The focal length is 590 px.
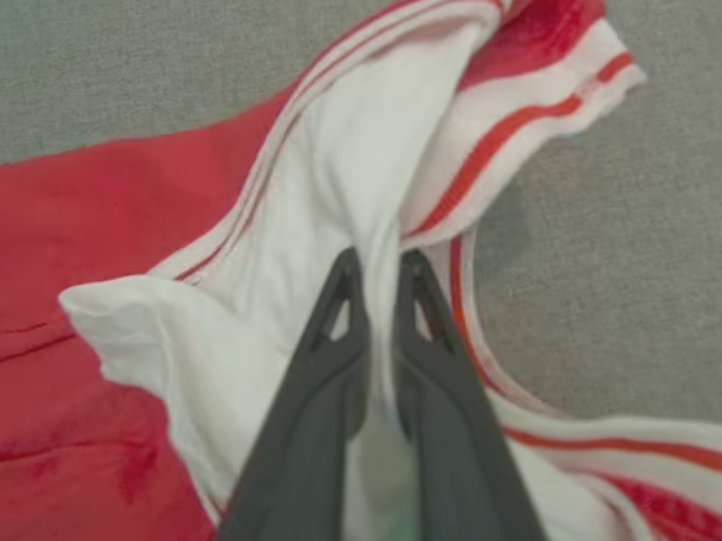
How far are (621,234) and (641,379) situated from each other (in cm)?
5.0

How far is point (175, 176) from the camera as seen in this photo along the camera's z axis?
0.694 ft

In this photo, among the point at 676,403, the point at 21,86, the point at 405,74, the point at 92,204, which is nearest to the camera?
the point at 405,74

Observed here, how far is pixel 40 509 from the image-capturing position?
0.598 ft

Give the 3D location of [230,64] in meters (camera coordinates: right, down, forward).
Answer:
(-0.053, -0.084, 0.232)

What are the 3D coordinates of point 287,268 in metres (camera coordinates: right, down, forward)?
(-0.016, -0.001, 0.129)

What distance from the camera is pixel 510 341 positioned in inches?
7.62

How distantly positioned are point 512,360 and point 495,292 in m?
0.02

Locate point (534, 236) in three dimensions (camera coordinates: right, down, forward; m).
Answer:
(0.061, -0.012, 0.202)

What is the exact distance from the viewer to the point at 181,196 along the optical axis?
20.9cm

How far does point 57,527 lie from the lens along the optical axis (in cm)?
18.0

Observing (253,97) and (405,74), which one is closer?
(405,74)

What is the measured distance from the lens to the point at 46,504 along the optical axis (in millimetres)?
183

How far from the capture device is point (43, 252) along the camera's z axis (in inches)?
8.18

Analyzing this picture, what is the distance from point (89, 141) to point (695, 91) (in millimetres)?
236

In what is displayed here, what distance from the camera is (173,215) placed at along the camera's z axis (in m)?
0.21

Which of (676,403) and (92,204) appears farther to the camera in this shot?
(92,204)

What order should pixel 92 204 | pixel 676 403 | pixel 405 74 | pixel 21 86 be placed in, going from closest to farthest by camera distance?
pixel 405 74, pixel 676 403, pixel 92 204, pixel 21 86

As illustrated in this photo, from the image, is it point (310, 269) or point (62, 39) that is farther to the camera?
point (62, 39)

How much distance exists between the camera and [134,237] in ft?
0.68

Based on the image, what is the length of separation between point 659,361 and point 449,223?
111mm

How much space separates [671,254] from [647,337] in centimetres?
3.1

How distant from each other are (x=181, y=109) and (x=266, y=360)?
0.14m
